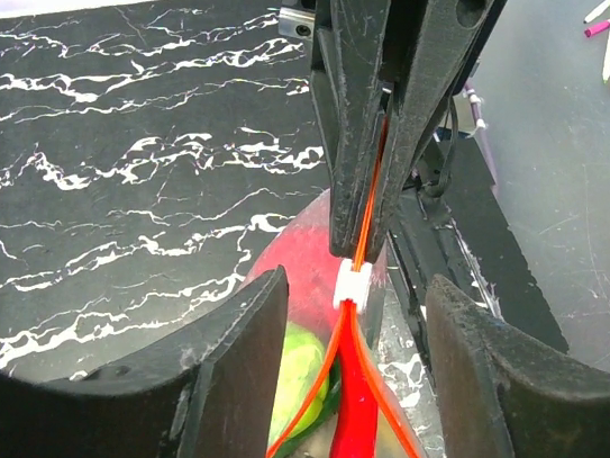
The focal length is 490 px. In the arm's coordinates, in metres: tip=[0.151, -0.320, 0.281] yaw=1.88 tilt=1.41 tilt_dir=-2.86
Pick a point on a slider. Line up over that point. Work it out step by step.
Slider: at (353, 279)
Spot straight below the gripper: (353, 289)
Offset right in the image ≈ 0.000 m
Offset up in the image ≈ 0.003 m
Image right, in the arm's axes = (cos(yaw), sin(yaw)) = (cos(1.88), sin(1.88)) = (-0.304, 0.953)
Image up, in the arm's axes = (-sin(yaw), cos(yaw)) = (-0.953, -0.304)
Move = offset right × image right + offset up × image up = 0.000 × (-0.304, 0.953) + 0.003 × (-0.953, -0.304) = (-0.003, -0.001) m
Goal = tip + move = (0.151, -0.320) + (-0.003, -0.001) = (0.148, -0.321) m
Distance to move = √((-0.003)² + (-0.001)²) = 0.003 m
Already lined up (within 0.02 m)? 0.003 < 0.02, so yes
